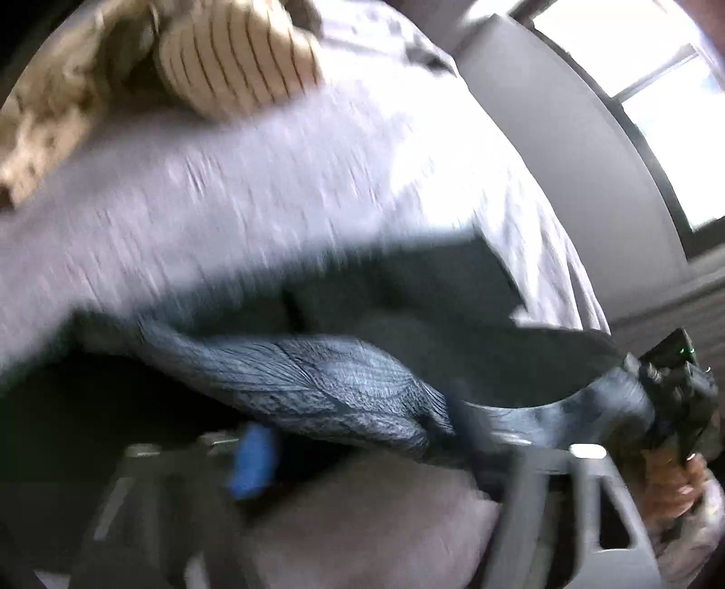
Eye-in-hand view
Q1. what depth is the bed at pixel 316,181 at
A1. 32.8 cm.

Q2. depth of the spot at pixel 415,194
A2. 39.3 cm.

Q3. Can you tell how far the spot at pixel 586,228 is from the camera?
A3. 68.6 cm.

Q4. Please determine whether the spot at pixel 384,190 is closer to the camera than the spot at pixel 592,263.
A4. Yes.

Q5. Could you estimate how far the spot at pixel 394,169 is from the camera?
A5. 39.9 cm.

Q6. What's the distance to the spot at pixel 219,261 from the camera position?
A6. 24.9 cm.

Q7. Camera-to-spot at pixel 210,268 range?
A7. 24.2 cm.

